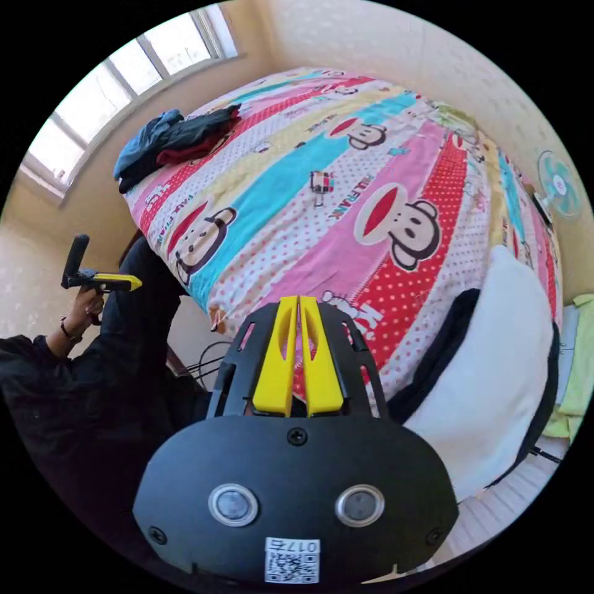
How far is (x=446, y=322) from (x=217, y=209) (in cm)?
47.1

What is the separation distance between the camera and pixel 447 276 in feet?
0.769

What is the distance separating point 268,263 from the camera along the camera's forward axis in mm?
274

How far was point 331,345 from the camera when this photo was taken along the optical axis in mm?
82

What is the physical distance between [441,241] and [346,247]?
19.6 centimetres

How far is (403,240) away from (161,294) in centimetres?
59.6

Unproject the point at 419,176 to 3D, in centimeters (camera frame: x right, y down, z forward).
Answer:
(28.9, -29.7, 27.5)

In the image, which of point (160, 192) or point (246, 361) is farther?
point (160, 192)

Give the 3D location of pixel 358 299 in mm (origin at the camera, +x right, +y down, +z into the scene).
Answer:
(91, -6, 243)

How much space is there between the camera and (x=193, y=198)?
0.315 metres

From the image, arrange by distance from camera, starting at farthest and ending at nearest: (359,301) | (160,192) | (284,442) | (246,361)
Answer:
(160,192) > (359,301) > (246,361) > (284,442)

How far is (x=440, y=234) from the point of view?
9.74 inches

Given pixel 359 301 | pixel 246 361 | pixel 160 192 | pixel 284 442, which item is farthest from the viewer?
pixel 160 192

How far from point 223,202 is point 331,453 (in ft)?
1.318

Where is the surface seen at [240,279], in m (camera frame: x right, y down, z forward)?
(-0.092, -0.040, 0.274)

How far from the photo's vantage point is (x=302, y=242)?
27.6cm

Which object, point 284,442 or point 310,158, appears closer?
point 284,442

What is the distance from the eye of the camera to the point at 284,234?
11.20 inches

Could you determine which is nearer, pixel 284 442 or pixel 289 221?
pixel 284 442

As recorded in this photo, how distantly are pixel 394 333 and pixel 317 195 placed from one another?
27.9 centimetres

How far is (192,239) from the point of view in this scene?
0.293 m

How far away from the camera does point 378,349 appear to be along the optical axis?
0.744 ft

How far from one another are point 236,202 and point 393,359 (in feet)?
1.302
